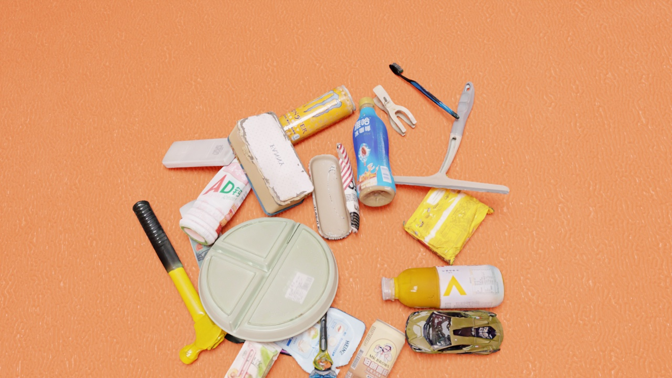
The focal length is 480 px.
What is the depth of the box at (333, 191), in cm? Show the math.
Edges: (328, 154), (341, 239)
True span ≈ 15.0 cm
Span in the image = √((341 - 328)² + (239 - 154)²) = 86 px
Depth = focal length · true span / span in the image = 480 · 15.0 / 86 = 83.7 cm
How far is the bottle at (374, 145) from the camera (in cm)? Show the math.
Edges: (363, 97), (379, 206)
True span ≈ 19.6 cm
Span in the image = √((379 - 363)² + (206 - 97)²) = 110 px
Depth = focal length · true span / span in the image = 480 · 19.6 / 110 = 85.5 cm
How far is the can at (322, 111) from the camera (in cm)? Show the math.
Edges: (284, 131), (351, 96)
True span ≈ 14.1 cm
Span in the image = √((351 - 284)² + (131 - 96)²) = 76 px
Depth = focal length · true span / span in the image = 480 · 14.1 / 76 = 89.1 cm
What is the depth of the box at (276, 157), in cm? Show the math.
Edges: (247, 117), (293, 207)
True span ≈ 17.7 cm
Span in the image = √((293 - 247)² + (207 - 117)²) = 101 px
Depth = focal length · true span / span in the image = 480 · 17.7 / 101 = 84.1 cm
